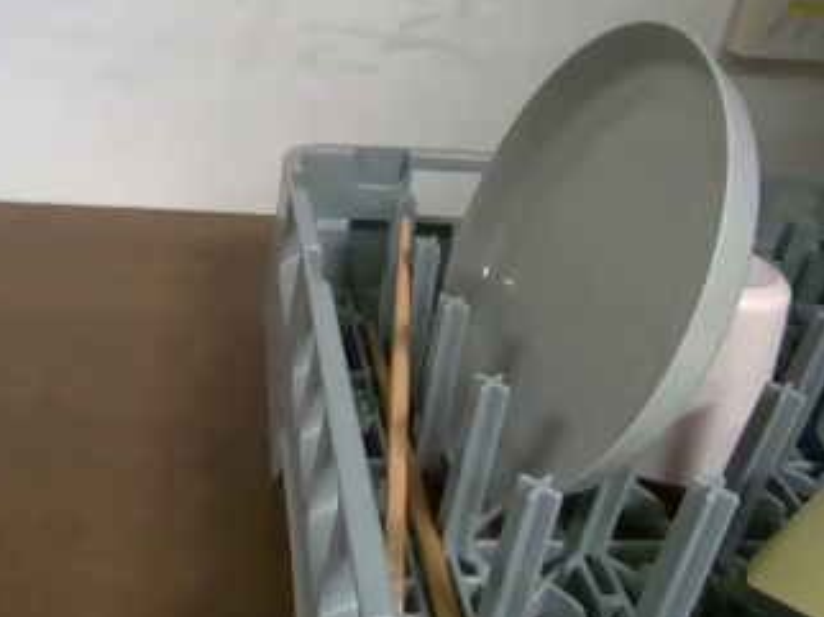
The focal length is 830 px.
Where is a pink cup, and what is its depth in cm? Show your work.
Pixel: (687, 456)
Opposite edges: (671, 481), (785, 282)
Apparent size = √((785 - 671)² + (481 - 282)²) = 229 px
Real size ≈ 9.2 cm
Depth = focal length · real size / apparent size = 830 · 9.2 / 229 = 33.3 cm
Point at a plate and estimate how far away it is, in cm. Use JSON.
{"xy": [600, 254], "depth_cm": 32.1}
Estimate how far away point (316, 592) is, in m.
0.228
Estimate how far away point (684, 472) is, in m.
0.341
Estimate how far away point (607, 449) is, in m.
0.253
